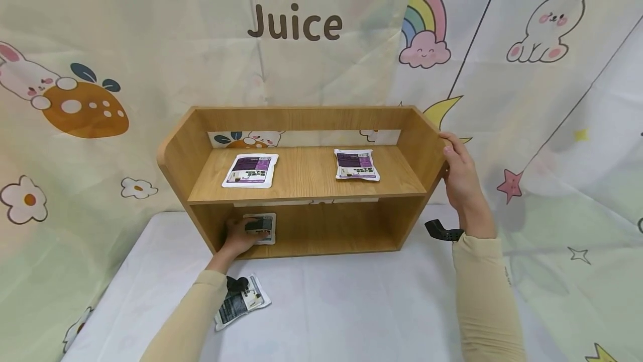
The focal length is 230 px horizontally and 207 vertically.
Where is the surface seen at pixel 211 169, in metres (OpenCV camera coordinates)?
(-0.241, -0.028, 0.520)

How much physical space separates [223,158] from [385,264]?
0.51m

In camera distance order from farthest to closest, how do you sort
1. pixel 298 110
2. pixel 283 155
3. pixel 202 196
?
pixel 283 155 > pixel 298 110 > pixel 202 196

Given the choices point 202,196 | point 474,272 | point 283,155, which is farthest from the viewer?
point 283,155

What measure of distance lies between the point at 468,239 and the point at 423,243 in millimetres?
308

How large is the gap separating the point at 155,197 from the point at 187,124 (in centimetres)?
39.8

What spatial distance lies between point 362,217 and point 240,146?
0.42 metres

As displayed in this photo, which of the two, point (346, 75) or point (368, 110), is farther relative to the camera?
point (368, 110)

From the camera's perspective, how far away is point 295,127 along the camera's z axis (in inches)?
21.70

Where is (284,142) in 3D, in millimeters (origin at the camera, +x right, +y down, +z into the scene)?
(-90, -107, 600)

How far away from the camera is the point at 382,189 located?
488mm

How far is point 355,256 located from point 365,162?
0.977ft

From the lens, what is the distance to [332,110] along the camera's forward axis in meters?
0.53

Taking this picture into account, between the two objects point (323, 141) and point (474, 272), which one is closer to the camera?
point (474, 272)

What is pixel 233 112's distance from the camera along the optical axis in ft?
1.70

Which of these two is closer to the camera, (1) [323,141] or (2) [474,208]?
(2) [474,208]

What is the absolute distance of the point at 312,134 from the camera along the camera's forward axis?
59.2 cm

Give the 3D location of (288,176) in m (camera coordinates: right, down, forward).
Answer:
(-0.069, -0.011, 0.511)

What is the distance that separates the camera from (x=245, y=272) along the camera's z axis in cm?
58.8

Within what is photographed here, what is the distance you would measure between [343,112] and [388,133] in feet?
0.51

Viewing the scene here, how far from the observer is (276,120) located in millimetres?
538

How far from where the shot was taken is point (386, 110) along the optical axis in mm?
541

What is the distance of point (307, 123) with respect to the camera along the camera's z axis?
54.2cm
